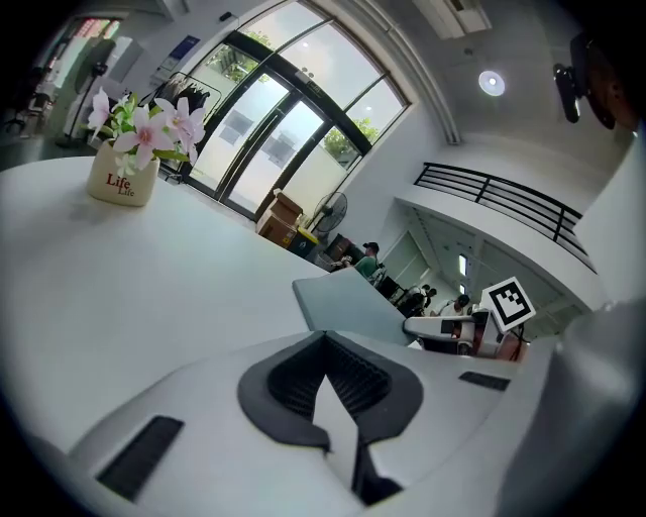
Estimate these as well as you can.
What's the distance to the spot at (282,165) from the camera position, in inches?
93.1 in.

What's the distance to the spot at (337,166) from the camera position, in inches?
106.2 in.

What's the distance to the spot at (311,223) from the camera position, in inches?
121.8 in.

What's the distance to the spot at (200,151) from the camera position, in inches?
68.2 in.

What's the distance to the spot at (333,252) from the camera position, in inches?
108.7 in.

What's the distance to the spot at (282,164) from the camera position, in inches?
92.7 in.

